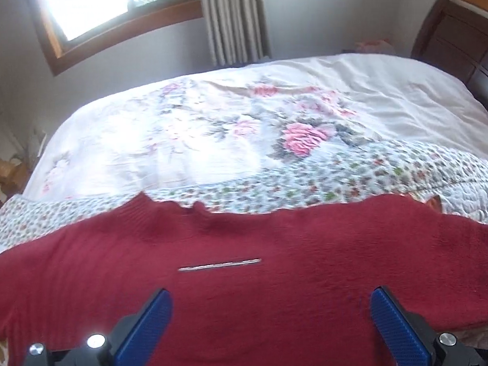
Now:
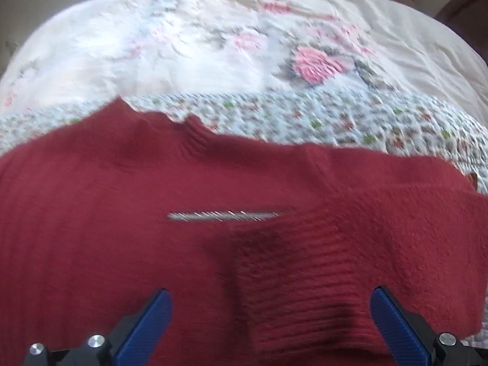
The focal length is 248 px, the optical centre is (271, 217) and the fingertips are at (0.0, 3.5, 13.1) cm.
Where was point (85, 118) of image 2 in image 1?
[119, 208]
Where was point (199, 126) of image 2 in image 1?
[203, 209]
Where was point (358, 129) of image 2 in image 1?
[321, 189]
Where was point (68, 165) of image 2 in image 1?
[108, 241]
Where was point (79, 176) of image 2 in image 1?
[117, 248]
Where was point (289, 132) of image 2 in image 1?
[270, 203]
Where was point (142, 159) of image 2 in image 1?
[162, 235]
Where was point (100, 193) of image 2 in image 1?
[133, 260]
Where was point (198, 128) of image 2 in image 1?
[202, 211]
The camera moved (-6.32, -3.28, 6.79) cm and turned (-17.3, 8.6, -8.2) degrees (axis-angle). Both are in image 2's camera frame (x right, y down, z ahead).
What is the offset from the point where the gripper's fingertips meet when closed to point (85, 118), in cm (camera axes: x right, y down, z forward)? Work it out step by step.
Match in image 1: (119, 208)
Lens distortion: too large to triangulate
Estimated depth: about 20.4 cm
Right of the camera: about -20.9 cm
Down from the camera: about -11.2 cm
From the fingertips = (right, down, depth) - fingertips = (-20.9, -11.2, 20.4) - (0.0, 3.5, 13.1) = (-20.9, -14.7, 7.3) cm
Between the fingers? no
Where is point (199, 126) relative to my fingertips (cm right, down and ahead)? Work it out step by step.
Match in image 1: (203, 209)
Lens distortion: too large to triangulate
Estimated depth: about 24.1 cm
Right of the camera: about -7.6 cm
Down from the camera: about -9.6 cm
From the fingertips = (right, down, depth) - fingertips = (-7.6, -9.6, 24.1) - (0.0, 3.5, 13.1) = (-7.6, -13.1, 11.0) cm
Between the fingers? no
